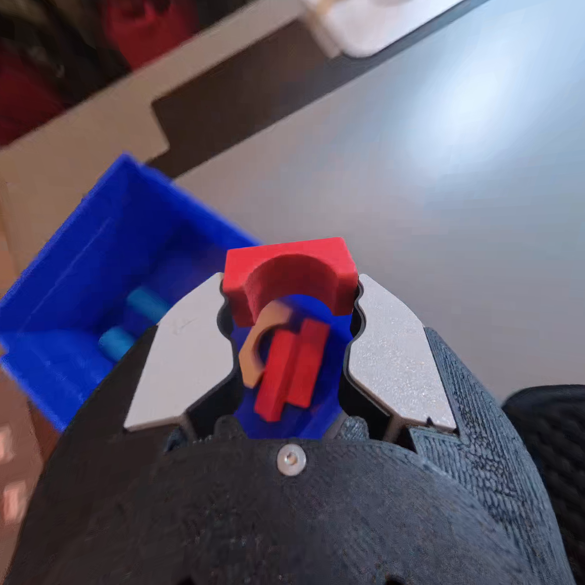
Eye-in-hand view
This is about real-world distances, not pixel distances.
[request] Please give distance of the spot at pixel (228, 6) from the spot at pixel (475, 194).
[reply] 181.3 centimetres
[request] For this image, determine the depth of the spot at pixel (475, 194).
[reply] 27.9 centimetres
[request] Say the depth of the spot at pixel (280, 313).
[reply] 25.5 centimetres
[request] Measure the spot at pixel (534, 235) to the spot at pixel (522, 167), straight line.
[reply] 8.1 centimetres
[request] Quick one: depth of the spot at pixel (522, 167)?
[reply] 27.6 centimetres
